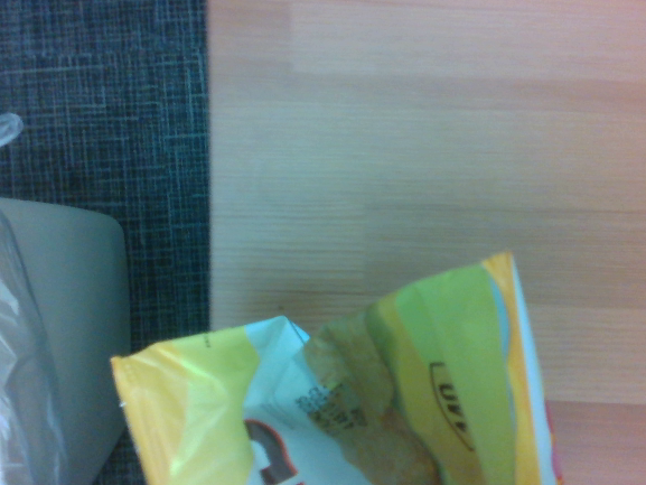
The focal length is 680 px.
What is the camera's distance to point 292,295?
1.050ft

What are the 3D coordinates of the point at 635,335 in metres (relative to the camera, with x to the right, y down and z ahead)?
(0.146, 0.044, 0.320)

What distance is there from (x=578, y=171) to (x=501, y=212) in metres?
0.04

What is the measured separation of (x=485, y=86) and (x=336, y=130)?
7.0 centimetres

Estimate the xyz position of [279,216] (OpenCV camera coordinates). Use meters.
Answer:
(-0.020, -0.012, 0.316)

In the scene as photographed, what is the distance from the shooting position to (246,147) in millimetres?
313

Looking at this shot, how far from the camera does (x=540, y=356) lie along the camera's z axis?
321 mm

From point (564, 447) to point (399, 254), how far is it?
0.401 ft

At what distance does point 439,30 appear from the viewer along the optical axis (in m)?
0.31

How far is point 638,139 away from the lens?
1.017 feet

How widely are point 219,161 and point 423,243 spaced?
10.2 centimetres

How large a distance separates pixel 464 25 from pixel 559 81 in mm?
50

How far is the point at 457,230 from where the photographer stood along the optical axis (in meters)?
0.32

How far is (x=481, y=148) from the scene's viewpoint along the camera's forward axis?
1.023ft

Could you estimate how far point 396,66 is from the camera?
308 millimetres

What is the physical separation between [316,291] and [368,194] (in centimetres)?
5.2

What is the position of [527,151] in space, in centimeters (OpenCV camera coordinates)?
(9.4, -4.1, 31.1)

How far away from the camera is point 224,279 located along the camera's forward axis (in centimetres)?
31.9
